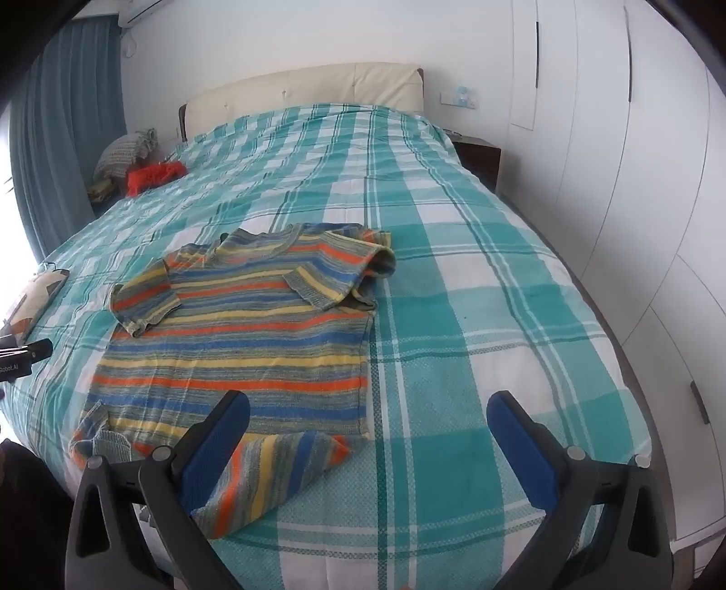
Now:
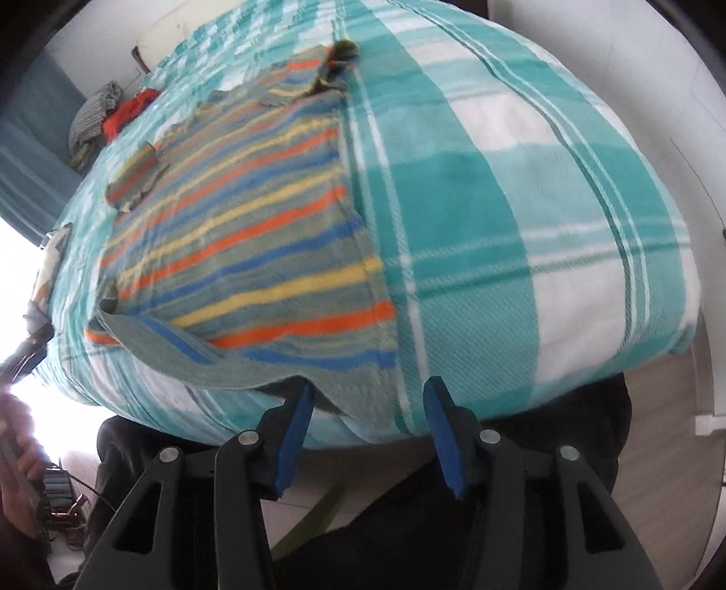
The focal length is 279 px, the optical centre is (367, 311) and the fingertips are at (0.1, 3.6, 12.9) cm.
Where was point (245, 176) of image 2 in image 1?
[268, 399]
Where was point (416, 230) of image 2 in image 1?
[425, 504]
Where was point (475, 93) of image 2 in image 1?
[494, 346]
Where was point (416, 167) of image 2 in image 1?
[434, 442]
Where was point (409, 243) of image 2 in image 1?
[418, 515]
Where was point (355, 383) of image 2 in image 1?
out of view
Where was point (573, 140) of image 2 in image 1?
[567, 402]
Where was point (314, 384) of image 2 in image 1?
out of view
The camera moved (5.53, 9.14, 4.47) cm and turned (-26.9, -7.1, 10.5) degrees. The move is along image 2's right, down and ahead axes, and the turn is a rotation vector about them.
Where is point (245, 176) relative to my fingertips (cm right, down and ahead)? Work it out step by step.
Match in image 1: (268, 399)
Lens distortion: too large to triangulate
Depth ≈ 20.7 cm
Right of the camera ≈ -10.6 cm
Down from the camera ≈ -11.8 cm
From the fingertips = (right, down, depth) - fingertips = (-10.6, -11.8, 20.7) - (0.1, 3.6, 12.9) = (-10.7, -15.4, 7.8) cm
Between the fingers? no
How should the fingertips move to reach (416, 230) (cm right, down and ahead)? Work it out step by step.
Match in image 1: (425, 504)
Lens distortion: too large to triangulate
Depth ≈ 15.9 cm
Right of the camera ≈ 2.9 cm
Down from the camera ≈ -4.8 cm
From the fingertips = (right, down, depth) - fingertips = (2.9, -4.8, 15.9) - (0.1, 3.6, 12.9) = (2.8, -8.4, 3.0) cm
Between the fingers? no
